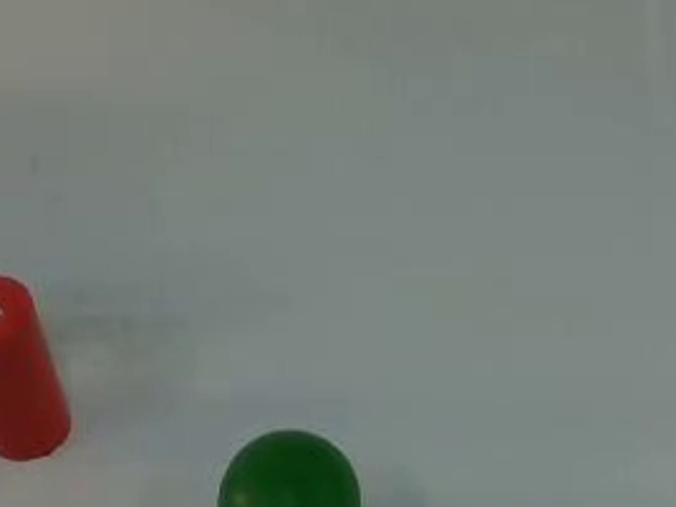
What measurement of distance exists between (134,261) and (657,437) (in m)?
0.205

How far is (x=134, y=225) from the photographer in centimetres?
59.3

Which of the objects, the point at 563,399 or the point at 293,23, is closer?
the point at 563,399

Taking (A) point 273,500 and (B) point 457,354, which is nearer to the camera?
(A) point 273,500

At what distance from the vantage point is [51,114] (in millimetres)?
646

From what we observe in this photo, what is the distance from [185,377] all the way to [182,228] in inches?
3.04

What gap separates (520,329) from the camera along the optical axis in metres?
0.541

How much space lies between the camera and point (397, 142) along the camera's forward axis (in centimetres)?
62.0

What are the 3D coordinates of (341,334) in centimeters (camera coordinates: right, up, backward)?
(0.1, -2.8, -54.4)

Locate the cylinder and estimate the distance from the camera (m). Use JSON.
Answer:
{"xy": [6, 367], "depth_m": 0.479}

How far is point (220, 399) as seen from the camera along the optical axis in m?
0.525

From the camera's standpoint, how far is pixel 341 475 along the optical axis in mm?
460

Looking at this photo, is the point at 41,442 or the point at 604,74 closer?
the point at 41,442

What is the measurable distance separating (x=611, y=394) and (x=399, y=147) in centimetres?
15.3

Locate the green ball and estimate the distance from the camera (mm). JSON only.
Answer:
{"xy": [288, 498], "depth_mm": 451}

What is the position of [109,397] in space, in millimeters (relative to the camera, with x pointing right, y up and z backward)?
(-79, -49, -529)

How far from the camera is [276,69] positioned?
66.1 centimetres

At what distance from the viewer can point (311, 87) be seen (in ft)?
2.135

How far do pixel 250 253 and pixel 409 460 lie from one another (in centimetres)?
11.8
